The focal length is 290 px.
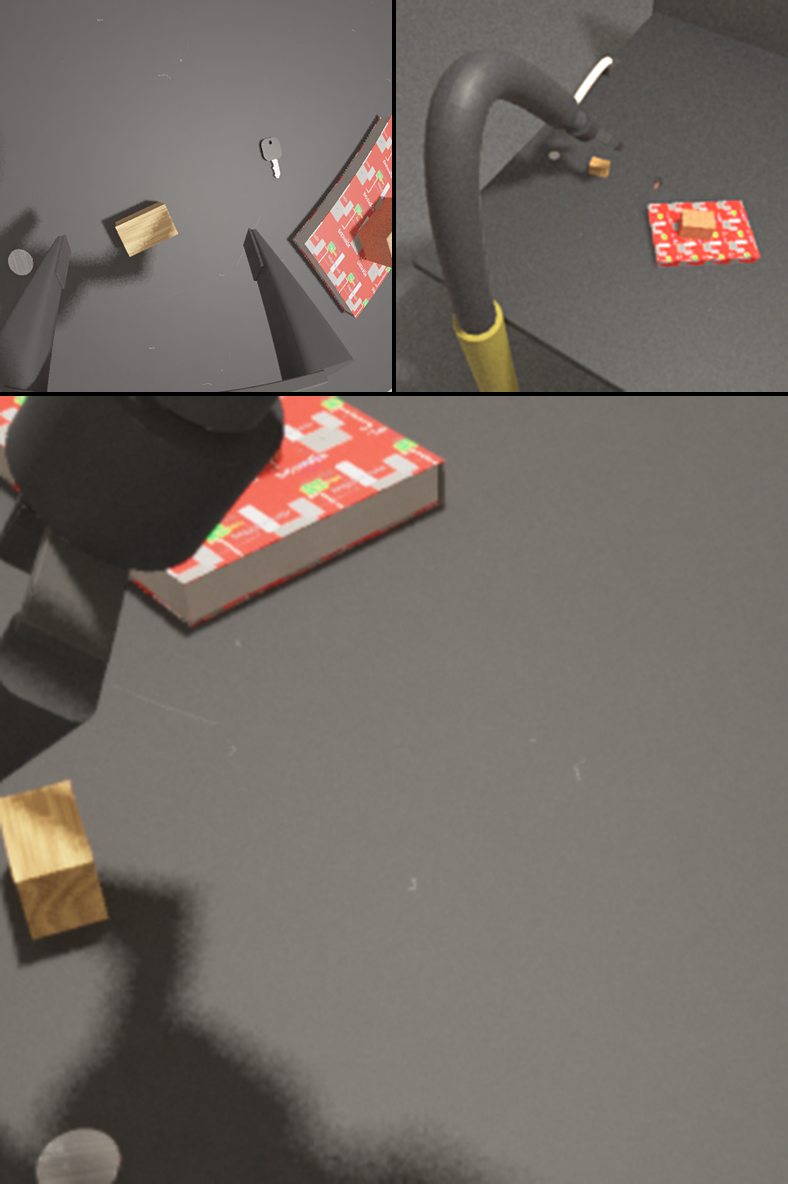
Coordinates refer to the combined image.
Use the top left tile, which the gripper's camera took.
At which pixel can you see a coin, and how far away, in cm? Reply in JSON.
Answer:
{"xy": [20, 261], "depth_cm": 22.0}

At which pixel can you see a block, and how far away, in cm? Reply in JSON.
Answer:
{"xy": [145, 228], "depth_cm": 22.3}

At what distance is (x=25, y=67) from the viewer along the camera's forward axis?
0.214m

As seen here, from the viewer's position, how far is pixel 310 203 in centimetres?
29.9

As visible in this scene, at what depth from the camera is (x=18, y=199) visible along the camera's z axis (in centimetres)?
22.0

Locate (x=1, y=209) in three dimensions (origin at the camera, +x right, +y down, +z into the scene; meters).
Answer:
(-0.171, 0.012, 0.215)

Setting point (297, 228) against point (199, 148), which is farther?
point (297, 228)

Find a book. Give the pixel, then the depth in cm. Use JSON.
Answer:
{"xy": [352, 209], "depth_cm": 28.9}

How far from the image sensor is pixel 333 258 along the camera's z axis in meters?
0.285

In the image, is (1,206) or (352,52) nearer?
(1,206)

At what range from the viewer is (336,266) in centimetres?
28.7

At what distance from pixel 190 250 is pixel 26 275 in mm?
154

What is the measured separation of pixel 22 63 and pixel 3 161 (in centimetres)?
9.4

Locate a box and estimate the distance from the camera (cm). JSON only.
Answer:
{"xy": [390, 231], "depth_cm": 25.3}

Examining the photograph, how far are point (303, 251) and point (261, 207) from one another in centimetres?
7.3

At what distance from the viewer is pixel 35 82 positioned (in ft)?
0.715

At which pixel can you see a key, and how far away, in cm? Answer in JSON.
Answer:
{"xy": [271, 153], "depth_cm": 27.8}

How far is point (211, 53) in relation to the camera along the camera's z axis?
0.261m

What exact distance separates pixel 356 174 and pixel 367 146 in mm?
52

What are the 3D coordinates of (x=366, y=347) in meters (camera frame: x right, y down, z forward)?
(0.267, 0.224, 0.350)

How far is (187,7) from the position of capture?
253 mm
